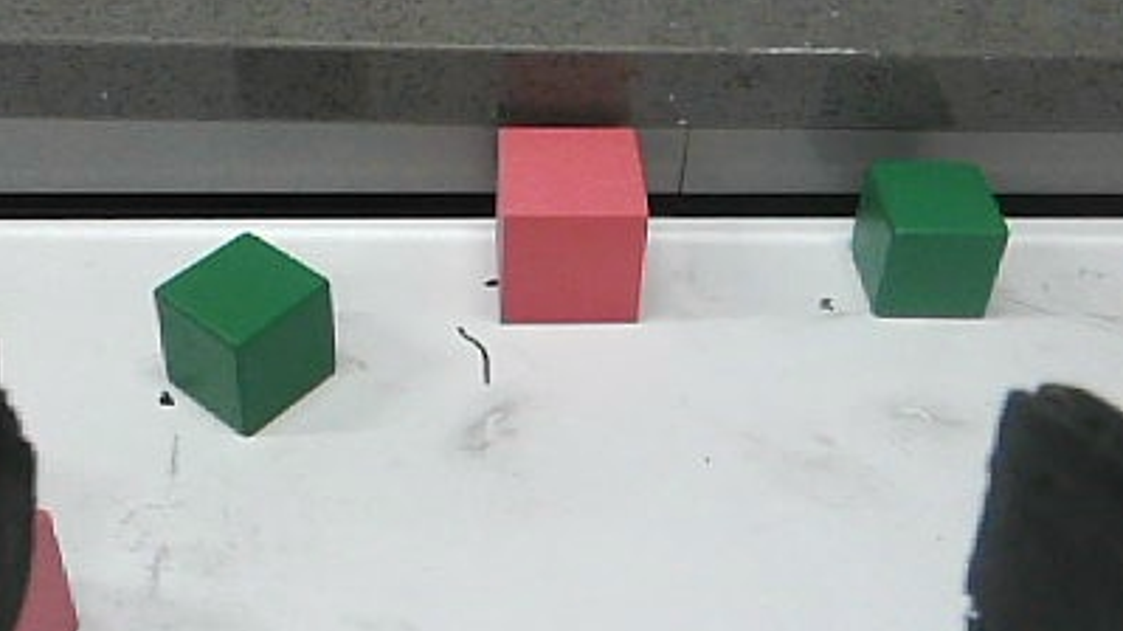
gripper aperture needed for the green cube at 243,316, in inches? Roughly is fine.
~3 inches
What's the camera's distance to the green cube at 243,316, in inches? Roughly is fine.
~20 inches
